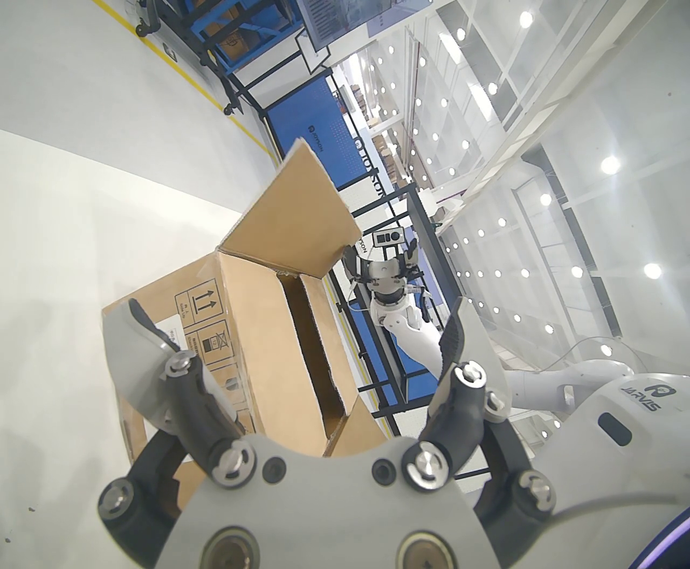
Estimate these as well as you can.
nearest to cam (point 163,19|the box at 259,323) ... box at 259,323
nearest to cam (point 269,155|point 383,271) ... point 383,271
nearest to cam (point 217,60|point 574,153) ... point 217,60
